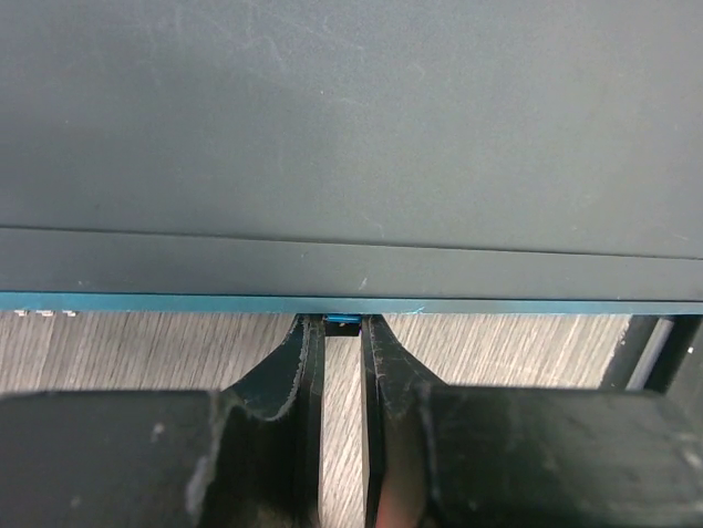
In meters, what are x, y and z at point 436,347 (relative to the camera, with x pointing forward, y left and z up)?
(0.183, -0.036, -0.035)

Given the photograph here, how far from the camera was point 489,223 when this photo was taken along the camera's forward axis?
127mm

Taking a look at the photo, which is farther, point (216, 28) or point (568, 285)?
point (568, 285)

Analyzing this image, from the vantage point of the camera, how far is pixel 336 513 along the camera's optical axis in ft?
0.627

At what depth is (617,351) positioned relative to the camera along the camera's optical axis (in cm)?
20.8

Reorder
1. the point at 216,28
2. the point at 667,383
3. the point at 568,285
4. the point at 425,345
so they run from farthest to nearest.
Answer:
the point at 667,383 > the point at 425,345 > the point at 568,285 > the point at 216,28

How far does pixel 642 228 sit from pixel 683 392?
0.436 ft

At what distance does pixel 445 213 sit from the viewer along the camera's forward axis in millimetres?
123

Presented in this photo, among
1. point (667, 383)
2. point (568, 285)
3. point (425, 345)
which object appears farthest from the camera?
point (667, 383)

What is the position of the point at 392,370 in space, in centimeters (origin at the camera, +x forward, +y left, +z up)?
(9.1, -0.9, -2.2)

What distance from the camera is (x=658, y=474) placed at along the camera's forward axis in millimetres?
30

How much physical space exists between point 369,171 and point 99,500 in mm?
97

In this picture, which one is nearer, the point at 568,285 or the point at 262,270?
the point at 262,270

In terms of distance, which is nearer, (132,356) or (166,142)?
(166,142)

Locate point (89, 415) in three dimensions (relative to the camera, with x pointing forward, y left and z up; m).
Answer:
(0.033, 0.020, -0.011)

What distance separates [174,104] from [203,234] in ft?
0.100

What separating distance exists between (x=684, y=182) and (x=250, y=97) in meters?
0.140

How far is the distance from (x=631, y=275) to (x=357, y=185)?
3.98 inches

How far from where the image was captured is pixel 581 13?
0.117m

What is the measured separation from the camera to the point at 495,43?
0.113 metres

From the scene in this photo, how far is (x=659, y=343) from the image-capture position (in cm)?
21.4

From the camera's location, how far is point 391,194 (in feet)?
0.386

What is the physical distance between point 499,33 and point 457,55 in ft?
0.043
